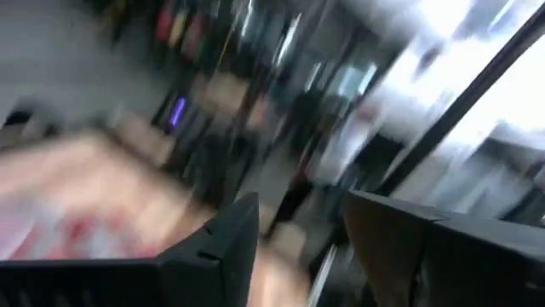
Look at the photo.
how far is it the spot at pixel [198, 203] to the spot at pixel [29, 176]
Measure in cm. Return JSON.
Answer: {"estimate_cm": 34.7}
Estimate the depth separation of the spot at pixel [90, 230] relative to the spot at pixel [357, 200]. Measure in cm. Return JSON.
Answer: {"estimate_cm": 39.0}
Say which is nearer to the lens: the spot at pixel [198, 203] or the spot at pixel [381, 282]. Return JSON.
Answer: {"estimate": "spot at pixel [381, 282]"}
Determine whether the spot at pixel [0, 222] is positioned farther from the camera than the spot at pixel [29, 176]. Return JSON.
Answer: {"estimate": false}
